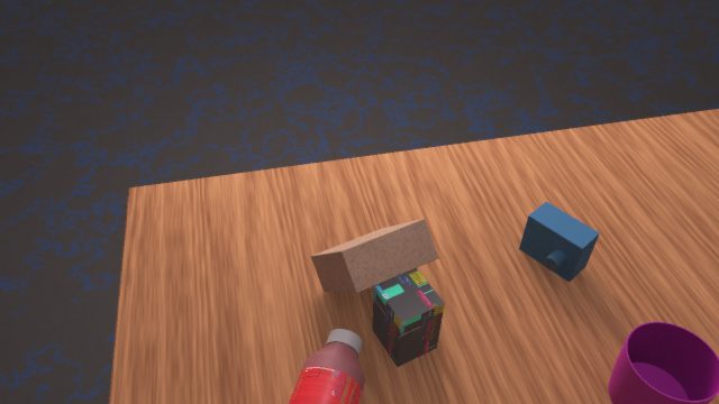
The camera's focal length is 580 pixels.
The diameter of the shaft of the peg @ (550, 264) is 15 mm.
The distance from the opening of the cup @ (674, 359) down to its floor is 55 mm.
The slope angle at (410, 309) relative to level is 0 deg.
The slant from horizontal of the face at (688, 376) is 85 deg.
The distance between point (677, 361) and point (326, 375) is 302 mm.
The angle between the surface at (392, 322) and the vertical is 0 deg.
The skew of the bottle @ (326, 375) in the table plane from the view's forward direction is 15 deg.
